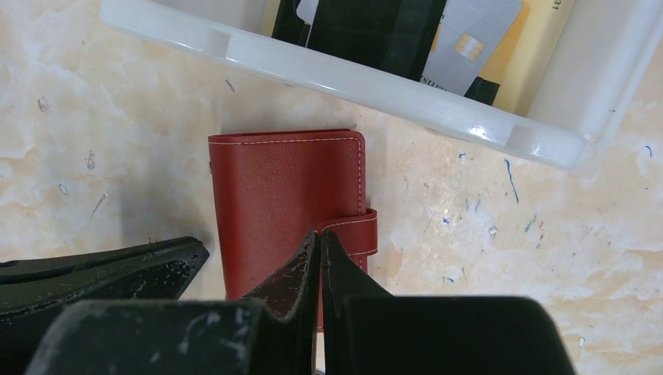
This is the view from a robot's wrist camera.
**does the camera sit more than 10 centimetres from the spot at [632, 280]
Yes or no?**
Yes.

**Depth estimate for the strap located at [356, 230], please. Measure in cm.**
16

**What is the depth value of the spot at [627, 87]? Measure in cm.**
12

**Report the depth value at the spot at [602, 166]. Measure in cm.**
17

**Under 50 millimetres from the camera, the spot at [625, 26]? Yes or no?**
No.

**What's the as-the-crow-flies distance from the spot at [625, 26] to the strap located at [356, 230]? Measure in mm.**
129

